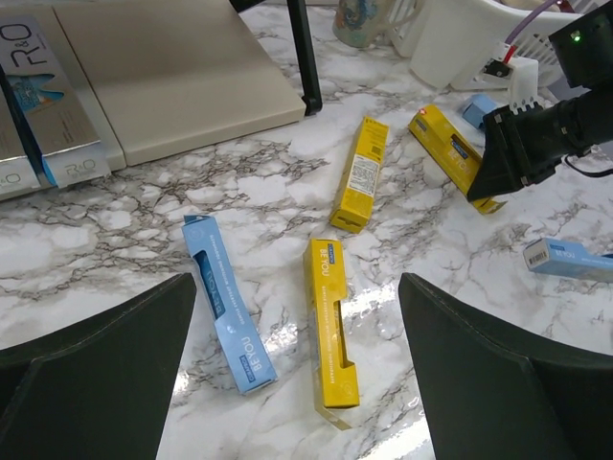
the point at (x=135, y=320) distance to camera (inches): 4.0
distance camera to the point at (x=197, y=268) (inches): 13.8
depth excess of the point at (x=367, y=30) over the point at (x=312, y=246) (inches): 8.9
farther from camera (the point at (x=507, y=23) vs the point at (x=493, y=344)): point at (x=507, y=23)
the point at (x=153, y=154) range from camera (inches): 16.0
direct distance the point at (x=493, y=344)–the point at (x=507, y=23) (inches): 22.7
